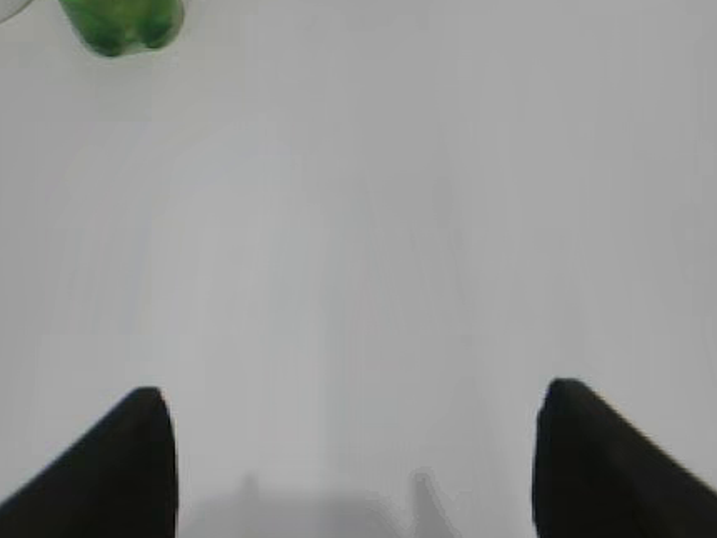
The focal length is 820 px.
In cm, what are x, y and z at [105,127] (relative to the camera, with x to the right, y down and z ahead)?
(-11.8, -6.6, 38.6)

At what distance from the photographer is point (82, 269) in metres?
0.34

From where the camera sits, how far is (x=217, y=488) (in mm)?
287

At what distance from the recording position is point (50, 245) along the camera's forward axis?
0.35 m

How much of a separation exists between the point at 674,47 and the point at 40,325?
0.33 meters

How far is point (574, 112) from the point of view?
15.36 inches

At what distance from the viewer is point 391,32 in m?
0.42

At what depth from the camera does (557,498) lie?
0.11 metres

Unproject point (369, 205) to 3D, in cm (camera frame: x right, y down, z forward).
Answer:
(0.5, -2.8, 35.9)

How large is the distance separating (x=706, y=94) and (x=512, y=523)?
0.782 feet

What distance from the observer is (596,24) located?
428 millimetres

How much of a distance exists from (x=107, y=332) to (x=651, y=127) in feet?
0.85

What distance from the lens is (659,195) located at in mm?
362

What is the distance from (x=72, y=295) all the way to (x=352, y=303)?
0.11m

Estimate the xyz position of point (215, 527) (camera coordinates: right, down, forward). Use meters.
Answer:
(-0.049, 0.088, 0.279)

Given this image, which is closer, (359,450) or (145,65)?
(359,450)

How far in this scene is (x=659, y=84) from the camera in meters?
0.40

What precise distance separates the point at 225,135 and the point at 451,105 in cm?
10.8

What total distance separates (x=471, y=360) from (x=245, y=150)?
0.477 ft
